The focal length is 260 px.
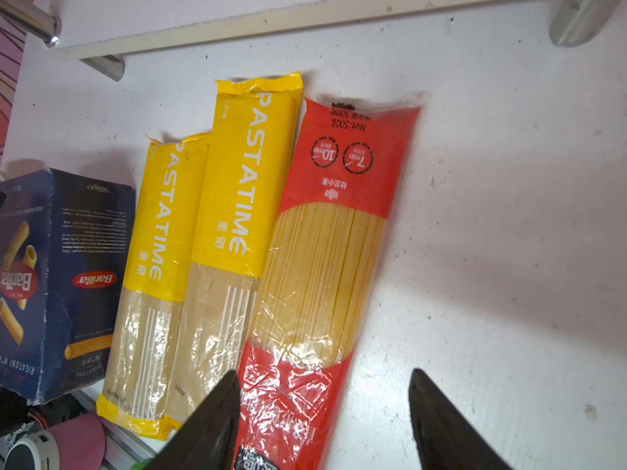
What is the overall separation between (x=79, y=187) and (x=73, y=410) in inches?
10.03

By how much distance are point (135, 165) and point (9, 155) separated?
33.5 cm

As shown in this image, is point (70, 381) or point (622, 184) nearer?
point (622, 184)

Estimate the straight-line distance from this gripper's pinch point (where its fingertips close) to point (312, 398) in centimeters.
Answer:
10.2

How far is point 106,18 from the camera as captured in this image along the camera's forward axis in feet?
0.81

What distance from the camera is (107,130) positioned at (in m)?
0.35

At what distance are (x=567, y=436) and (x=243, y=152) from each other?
0.907ft

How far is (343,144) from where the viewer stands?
183 mm

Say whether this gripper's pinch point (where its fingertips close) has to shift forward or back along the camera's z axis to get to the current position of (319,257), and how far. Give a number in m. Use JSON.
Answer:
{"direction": "forward", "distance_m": 0.092}

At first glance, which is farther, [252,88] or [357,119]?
[252,88]

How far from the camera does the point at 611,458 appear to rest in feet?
0.46

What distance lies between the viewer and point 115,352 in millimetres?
266

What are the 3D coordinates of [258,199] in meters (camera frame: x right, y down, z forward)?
(-0.045, -0.027, 0.216)

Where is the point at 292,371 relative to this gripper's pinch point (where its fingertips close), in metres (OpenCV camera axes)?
(-0.016, 0.040, 0.092)

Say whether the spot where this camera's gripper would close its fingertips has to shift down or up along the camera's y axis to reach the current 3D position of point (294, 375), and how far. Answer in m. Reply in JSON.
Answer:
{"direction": "down", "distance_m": 0.042}

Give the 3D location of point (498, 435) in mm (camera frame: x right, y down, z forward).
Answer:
(115, 116, 160)

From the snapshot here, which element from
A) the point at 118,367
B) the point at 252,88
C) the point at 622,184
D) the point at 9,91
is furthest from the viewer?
the point at 9,91

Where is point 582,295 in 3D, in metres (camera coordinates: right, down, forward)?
(0.156, 0.033, 0.149)

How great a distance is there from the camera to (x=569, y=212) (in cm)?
15.4

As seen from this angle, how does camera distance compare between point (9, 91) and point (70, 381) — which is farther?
point (9, 91)

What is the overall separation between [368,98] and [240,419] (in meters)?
0.25

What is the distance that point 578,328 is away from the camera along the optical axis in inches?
5.85

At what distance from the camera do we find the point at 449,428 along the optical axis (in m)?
0.07

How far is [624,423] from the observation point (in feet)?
0.45

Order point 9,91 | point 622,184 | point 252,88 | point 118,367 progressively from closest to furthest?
point 622,184, point 252,88, point 118,367, point 9,91

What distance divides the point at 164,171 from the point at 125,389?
0.20 m

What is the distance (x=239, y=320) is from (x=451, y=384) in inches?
6.31
